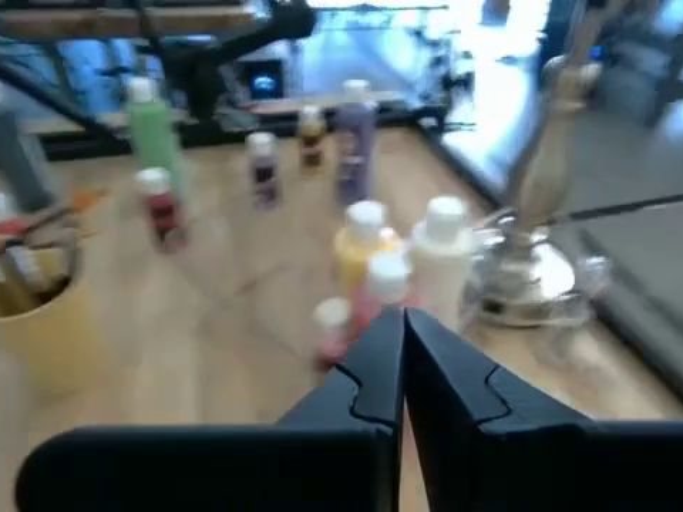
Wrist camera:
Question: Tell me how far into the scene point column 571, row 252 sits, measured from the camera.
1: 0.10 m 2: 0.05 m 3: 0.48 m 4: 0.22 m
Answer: 3: 0.48 m

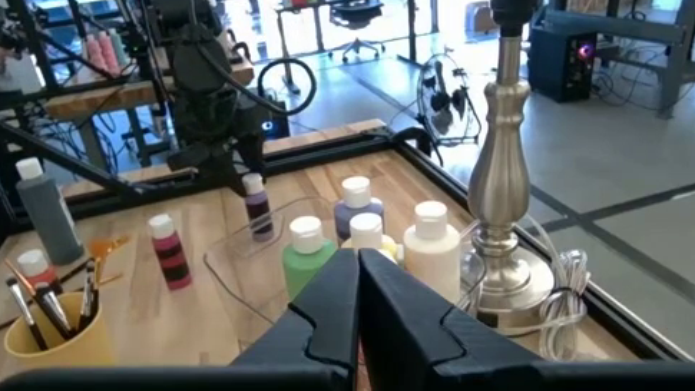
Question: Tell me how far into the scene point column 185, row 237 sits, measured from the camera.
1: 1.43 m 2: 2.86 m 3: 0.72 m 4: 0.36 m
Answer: 3: 0.72 m

